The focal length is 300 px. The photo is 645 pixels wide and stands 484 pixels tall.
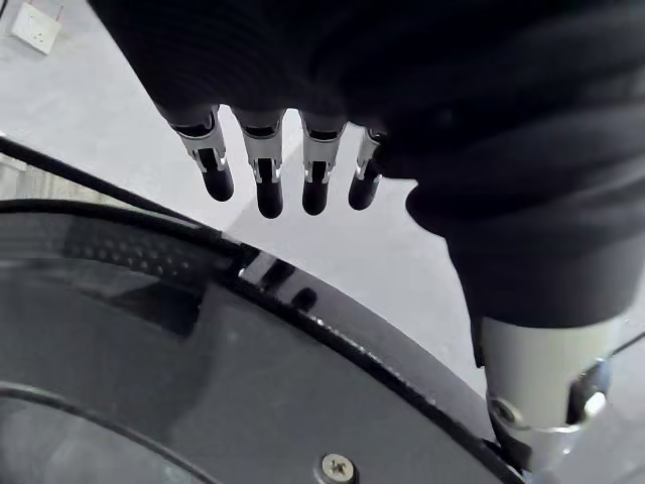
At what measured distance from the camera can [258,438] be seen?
8.0 centimetres

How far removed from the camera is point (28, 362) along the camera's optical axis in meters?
0.078

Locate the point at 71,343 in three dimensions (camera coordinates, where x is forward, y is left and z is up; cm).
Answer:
(7.6, 6.4, -2.3)

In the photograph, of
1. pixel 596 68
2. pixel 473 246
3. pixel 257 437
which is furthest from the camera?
pixel 257 437

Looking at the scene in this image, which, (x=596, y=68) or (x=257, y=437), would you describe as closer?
(x=596, y=68)

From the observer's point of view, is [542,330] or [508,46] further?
[542,330]

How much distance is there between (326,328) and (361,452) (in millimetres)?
28

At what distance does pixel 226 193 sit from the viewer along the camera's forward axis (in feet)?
0.618

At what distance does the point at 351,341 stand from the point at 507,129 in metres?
0.050

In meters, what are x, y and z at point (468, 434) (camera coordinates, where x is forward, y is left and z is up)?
(0.068, -0.031, -0.041)

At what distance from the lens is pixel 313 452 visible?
75 millimetres

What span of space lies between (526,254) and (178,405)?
0.286 ft

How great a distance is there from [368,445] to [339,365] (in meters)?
0.018

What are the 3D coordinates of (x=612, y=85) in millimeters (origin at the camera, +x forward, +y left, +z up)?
(39, -37, 22)

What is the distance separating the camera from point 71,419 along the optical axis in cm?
8.3

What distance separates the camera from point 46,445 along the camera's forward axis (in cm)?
8.5

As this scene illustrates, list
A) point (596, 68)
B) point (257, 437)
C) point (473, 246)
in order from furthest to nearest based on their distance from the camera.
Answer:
point (257, 437)
point (473, 246)
point (596, 68)

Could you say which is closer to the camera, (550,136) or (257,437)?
(550,136)

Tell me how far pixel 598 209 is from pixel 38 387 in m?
0.130

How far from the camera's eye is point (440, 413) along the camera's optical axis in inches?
2.68

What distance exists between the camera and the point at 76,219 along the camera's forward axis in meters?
0.069

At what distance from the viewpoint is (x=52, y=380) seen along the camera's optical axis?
7.9 cm
